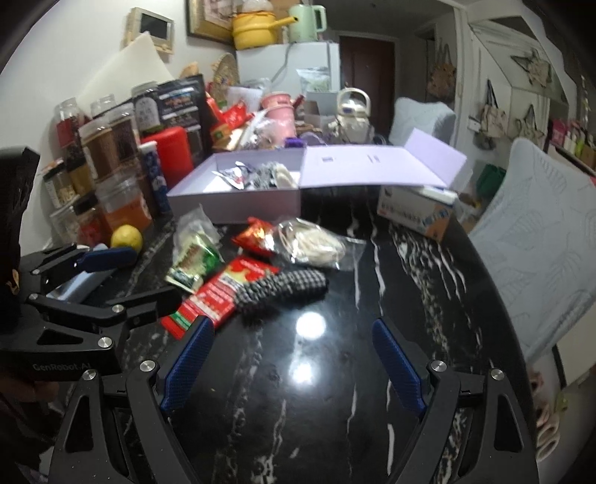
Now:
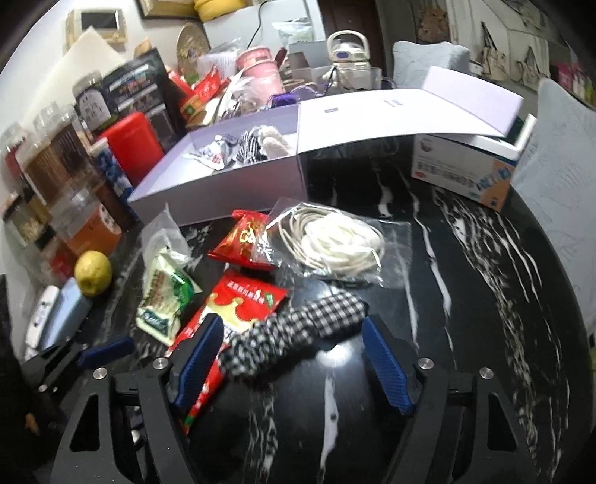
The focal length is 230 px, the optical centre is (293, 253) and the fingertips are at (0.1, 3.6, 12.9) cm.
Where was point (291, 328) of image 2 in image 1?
[281, 282]
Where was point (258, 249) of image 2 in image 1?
[265, 242]
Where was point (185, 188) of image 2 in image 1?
[212, 196]
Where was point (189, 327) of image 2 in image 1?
[210, 282]
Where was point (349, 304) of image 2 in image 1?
[317, 276]
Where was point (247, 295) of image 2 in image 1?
[253, 268]
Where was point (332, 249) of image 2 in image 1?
[310, 248]
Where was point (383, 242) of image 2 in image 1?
[345, 249]
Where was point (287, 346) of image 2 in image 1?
[277, 291]
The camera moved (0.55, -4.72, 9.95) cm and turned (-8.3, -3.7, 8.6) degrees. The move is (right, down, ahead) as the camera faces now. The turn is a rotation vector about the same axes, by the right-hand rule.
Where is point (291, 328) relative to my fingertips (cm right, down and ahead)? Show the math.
Same point in image 1: (281, 282)
Lens distortion: small
With the camera's turn undone = (281, 282) rotated by (8.3, 3.7, -8.6) degrees = (298, 249)
Parallax in y = 249 - 328 = -79 px
Pixels from centre = 249 - 253 = -4 px
Depth = (focal length * move down - pixels from centre * move ahead) / parallax = (230 * (-4.72) - (-4) * 9.95) / (-79) = (-1085.6 - (-39.8)) / (-79) = -1045.8 / (-79) = 13.2 cm
Right of the camera ~ -0.1 cm
Down from the camera ~ 4.5 cm
From the fingertips = (right, down, depth) - fingertips = (-0.1, 4.5, 13.2) - (0.1, 3.6, 12.9) = (-0.2, 0.9, 0.3) cm
Is that point where the fingertips would close? yes
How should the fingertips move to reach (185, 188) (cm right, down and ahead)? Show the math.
Same point in image 1: (212, 196)
Lens distortion: too large to triangulate
Estimated depth ~ 21.8 cm
Right of the camera ~ -11.5 cm
Down from the camera ~ -6.9 cm
From the fingertips = (right, down, depth) - fingertips = (-11.5, -6.9, 21.8) - (0.1, 3.6, 12.9) = (-11.6, -10.5, 8.9) cm
Is that point where the fingertips would close? no
